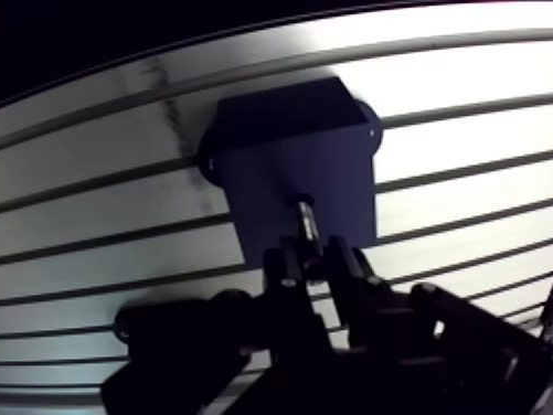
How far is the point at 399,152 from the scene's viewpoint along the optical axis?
0.280m

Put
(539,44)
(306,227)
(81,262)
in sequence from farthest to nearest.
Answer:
(81,262), (539,44), (306,227)

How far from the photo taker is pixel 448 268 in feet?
1.163

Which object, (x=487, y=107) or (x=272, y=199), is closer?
(x=272, y=199)

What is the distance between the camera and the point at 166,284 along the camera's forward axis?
0.335m

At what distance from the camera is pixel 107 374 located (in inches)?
16.13

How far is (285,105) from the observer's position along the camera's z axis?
0.223 meters

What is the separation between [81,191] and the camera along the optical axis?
27.8 cm

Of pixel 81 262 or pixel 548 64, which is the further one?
pixel 81 262

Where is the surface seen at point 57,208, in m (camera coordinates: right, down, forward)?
(-0.160, 0.000, 0.282)

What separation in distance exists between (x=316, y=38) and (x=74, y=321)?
0.321 m

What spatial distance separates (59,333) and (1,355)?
0.352 feet

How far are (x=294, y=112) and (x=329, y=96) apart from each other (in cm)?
2.4

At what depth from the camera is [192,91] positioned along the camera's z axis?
246 mm

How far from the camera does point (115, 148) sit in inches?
10.21

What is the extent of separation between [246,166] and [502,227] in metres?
0.252

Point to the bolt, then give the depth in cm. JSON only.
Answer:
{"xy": [305, 224], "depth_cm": 19.1}

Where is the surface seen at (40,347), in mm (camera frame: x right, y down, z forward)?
(-246, 148, 378)
